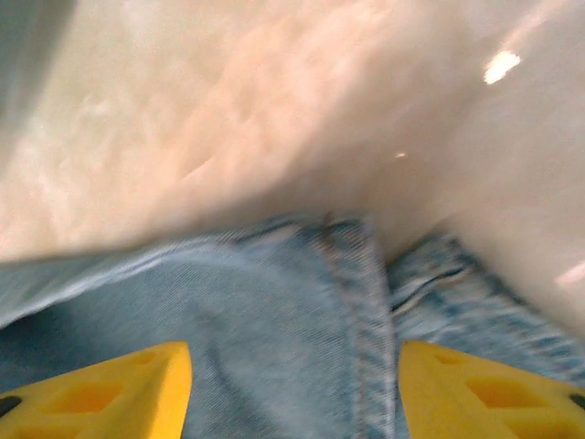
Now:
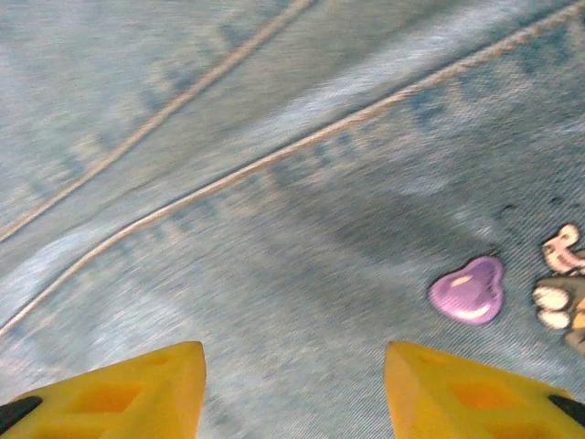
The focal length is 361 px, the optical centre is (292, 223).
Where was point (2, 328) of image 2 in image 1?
out of view
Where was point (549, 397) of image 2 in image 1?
on the gripper
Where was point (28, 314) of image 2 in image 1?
out of view
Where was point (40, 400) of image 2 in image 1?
on the gripper
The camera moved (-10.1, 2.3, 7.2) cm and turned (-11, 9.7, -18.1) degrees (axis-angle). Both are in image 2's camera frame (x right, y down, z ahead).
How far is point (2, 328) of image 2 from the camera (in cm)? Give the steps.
Same point in image 1: out of view, so can't triangulate
Estimated depth ≈ 21.5 cm
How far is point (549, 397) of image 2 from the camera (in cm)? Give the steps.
Same point in image 1: it moves with the camera, so can't triangulate
Estimated depth ≈ 6.3 cm
